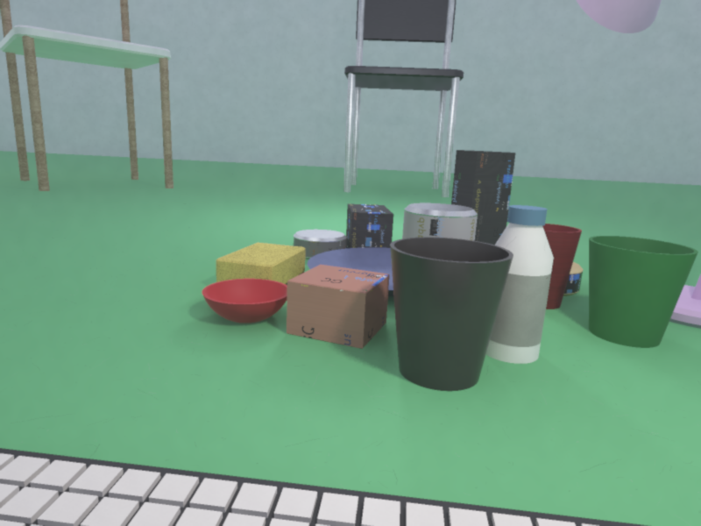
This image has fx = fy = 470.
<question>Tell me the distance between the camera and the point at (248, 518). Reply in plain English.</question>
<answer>Around 20.2 centimeters.</answer>
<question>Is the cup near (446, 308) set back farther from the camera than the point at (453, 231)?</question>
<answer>No.</answer>
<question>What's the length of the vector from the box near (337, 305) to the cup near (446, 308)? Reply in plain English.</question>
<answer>Looks like 11.9 centimeters.</answer>
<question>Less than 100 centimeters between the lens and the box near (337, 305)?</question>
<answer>Yes.</answer>
